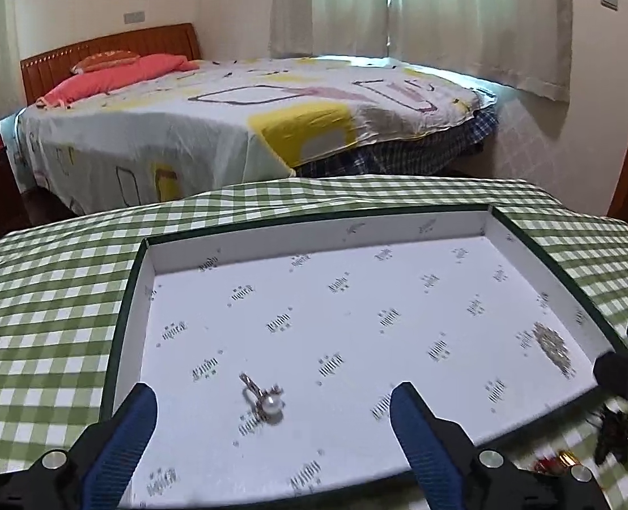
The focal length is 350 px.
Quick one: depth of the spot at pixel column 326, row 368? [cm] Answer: About 20.4 centimeters
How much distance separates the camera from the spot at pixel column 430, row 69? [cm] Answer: About 148.0 centimeters
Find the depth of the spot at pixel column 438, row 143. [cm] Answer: About 98.1 centimeters
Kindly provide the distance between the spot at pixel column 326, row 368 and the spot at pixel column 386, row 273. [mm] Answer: About 108 millimeters
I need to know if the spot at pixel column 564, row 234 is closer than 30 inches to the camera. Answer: Yes
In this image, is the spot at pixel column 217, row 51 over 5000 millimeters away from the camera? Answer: No
